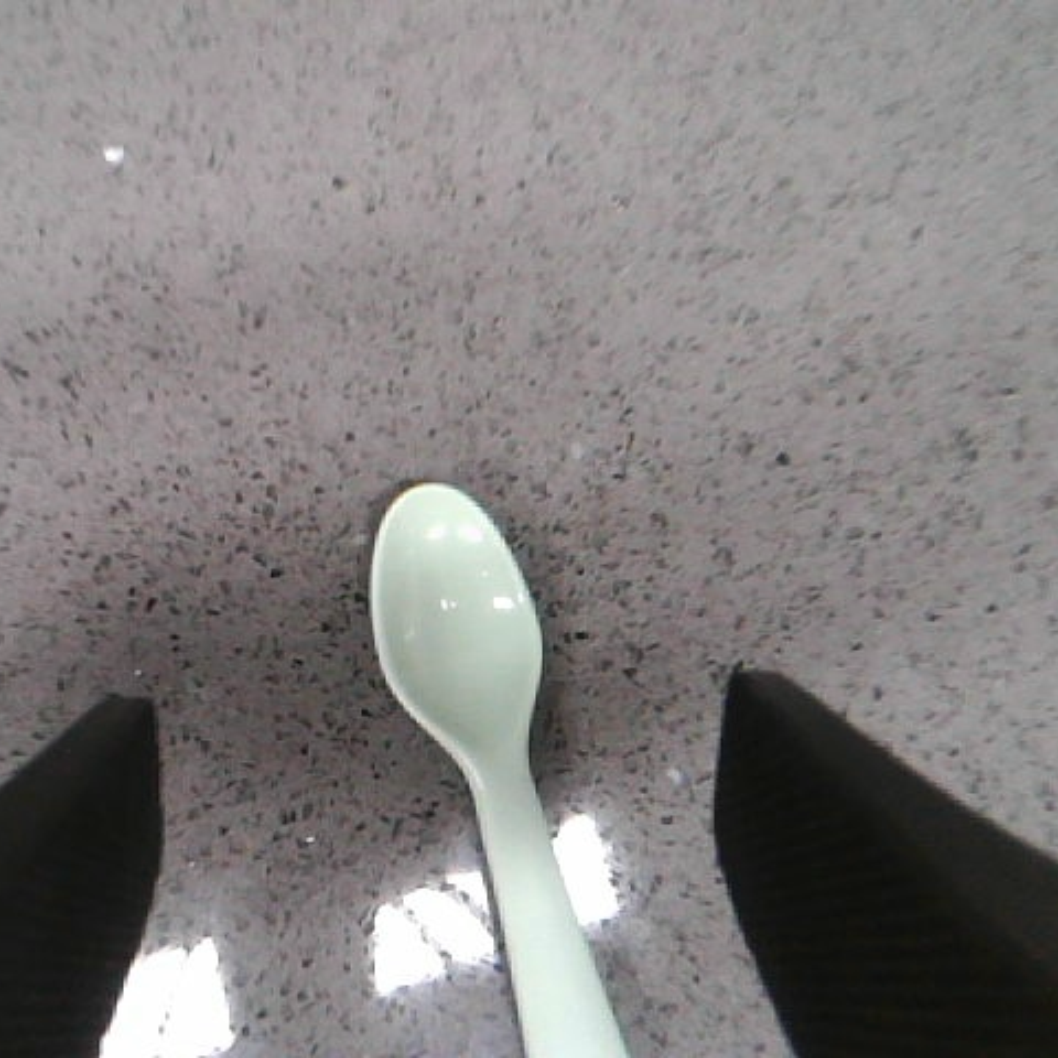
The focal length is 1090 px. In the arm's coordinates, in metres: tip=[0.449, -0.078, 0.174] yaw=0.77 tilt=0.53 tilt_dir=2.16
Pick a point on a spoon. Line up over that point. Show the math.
Spoon: pixel (450, 605)
Where the gripper would land: (366, 701)
Error right in the image ≈ 0.016 m
Error up in the image ≈ 0.019 m
Image right, in the arm's axes = (cos(yaw), sin(yaw)) = (cos(0.77), sin(0.77)) = (0.718, 0.696)
Image up, in the arm's axes = (-sin(yaw), cos(yaw)) = (-0.696, 0.718)
Move = error right × image right + error up × image up = 0.016 × (0.718, 0.696) + 0.019 × (-0.696, 0.718) = (-0.002, 0.025) m
Goal = tip + move = (0.449, -0.078) + (-0.002, 0.025) = (0.447, -0.053) m
Length of the move = √((-0.002)² + 0.025²) = 0.025 m
Lined up to begin with (within 0.02 m)? 0.025 ≥ 0.02, so no
